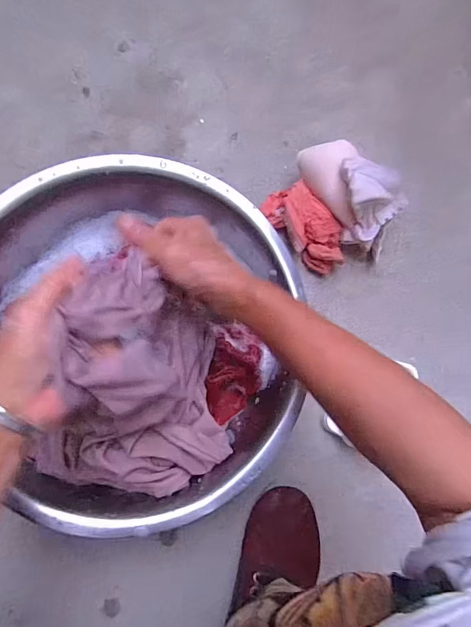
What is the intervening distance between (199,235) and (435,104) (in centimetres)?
52.4

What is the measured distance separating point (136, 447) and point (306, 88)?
54.8 cm

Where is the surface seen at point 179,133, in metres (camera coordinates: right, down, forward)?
(-0.078, -0.250, 0.525)

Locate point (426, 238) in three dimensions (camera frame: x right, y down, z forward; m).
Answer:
(0.277, -0.109, 0.549)

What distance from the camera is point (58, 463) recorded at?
36.8 cm

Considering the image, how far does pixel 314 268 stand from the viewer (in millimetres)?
511

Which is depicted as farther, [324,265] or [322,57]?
[322,57]

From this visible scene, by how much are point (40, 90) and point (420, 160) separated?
55.2 cm

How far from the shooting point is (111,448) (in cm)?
34.4

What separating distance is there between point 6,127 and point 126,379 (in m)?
0.42

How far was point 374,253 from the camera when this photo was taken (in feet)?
1.71

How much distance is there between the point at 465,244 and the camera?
0.54 m

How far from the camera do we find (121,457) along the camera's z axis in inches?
13.59

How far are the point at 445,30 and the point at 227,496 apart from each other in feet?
2.47

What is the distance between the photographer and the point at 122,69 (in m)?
0.52

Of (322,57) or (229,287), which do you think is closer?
(229,287)

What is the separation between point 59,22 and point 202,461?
596 mm

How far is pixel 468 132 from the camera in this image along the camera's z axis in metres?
0.60

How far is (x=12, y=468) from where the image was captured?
0.24 m

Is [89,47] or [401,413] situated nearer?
[401,413]

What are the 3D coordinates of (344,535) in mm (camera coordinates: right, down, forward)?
(135, 274, 467)

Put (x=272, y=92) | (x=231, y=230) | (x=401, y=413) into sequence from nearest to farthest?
(x=401, y=413) < (x=231, y=230) < (x=272, y=92)

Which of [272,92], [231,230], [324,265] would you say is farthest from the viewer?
[272,92]
